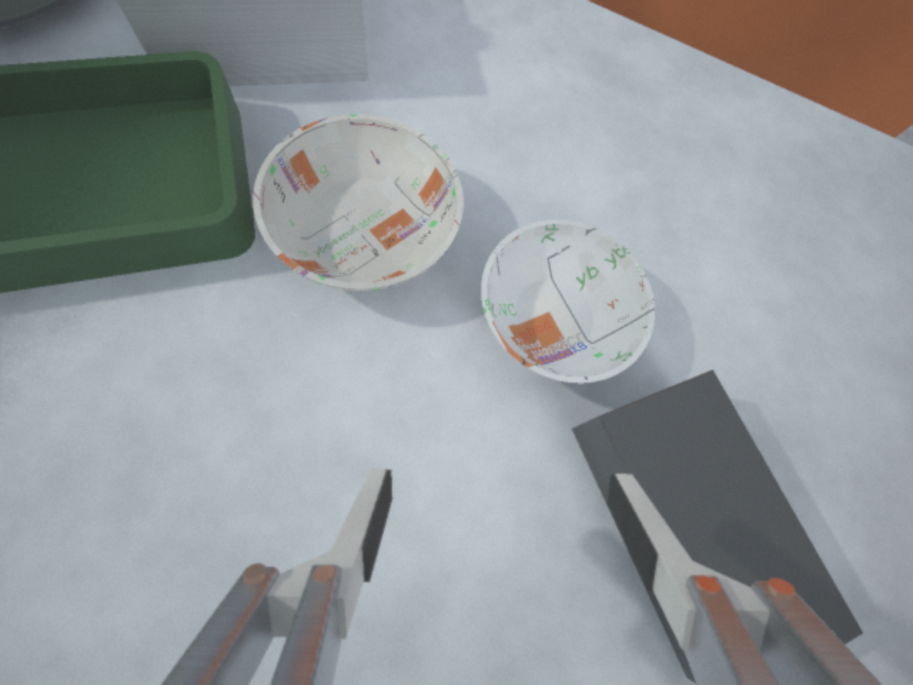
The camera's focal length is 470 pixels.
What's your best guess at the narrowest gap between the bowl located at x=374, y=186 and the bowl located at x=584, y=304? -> 2.0 cm
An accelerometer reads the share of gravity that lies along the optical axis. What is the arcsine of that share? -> 70 deg
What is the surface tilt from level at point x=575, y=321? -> 0 deg
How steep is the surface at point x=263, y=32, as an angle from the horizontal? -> 90 deg
